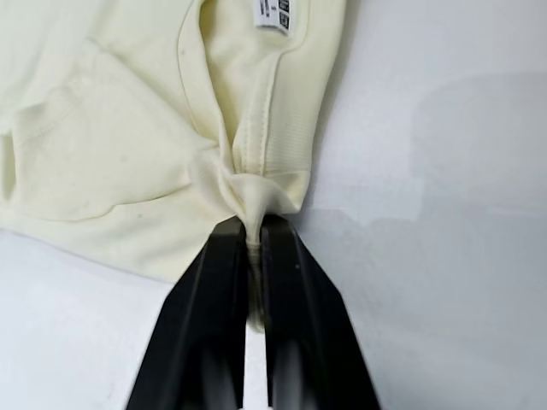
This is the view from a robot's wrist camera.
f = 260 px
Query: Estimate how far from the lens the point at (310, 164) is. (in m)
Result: About 0.096 meters from the camera.
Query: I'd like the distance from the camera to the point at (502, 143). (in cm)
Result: Its depth is about 8.0 centimeters.
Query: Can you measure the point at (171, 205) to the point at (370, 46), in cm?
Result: Estimated: 10.2 centimeters.
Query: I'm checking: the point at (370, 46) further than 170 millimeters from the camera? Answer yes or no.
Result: No
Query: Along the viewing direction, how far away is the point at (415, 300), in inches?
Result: I'd estimate 3.5 inches.
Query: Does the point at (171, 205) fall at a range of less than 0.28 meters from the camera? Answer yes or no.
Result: Yes
